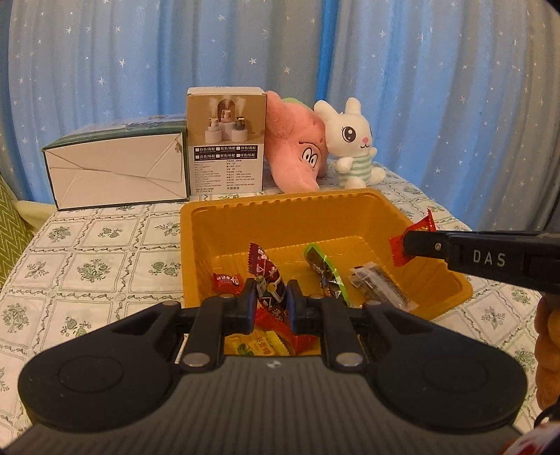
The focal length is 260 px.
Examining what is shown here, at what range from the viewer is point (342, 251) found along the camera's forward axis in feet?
1.122

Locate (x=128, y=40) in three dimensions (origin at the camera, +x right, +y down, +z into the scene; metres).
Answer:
(-0.409, -0.513, 0.520)

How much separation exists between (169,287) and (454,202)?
940 mm

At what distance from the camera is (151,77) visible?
60.7 centimetres

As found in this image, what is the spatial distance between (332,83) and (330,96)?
1.41 inches

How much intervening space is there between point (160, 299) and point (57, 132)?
88.6cm

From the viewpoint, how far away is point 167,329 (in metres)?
0.077

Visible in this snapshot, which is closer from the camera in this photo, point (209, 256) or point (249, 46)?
point (209, 256)

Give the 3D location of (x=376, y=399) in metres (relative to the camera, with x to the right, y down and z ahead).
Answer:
(0.023, 0.039, 0.044)

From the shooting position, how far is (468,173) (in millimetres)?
722

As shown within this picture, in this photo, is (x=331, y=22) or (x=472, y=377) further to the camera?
(x=331, y=22)

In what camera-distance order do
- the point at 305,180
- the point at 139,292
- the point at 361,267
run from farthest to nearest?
1. the point at 305,180
2. the point at 361,267
3. the point at 139,292

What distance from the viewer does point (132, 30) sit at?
0.506m

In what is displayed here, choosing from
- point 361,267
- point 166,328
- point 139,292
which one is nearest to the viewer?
point 166,328

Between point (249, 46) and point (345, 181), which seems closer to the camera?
point (345, 181)

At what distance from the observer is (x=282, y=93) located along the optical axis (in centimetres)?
58.6

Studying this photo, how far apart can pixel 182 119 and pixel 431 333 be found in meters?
0.490

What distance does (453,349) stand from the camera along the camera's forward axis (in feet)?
0.177

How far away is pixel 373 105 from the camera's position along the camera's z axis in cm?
61.9

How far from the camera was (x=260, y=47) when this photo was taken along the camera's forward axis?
0.567m

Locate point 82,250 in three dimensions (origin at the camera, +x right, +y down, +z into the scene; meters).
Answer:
(-0.269, 0.041, 0.296)

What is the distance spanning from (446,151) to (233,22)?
0.757 metres

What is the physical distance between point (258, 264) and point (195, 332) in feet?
0.246
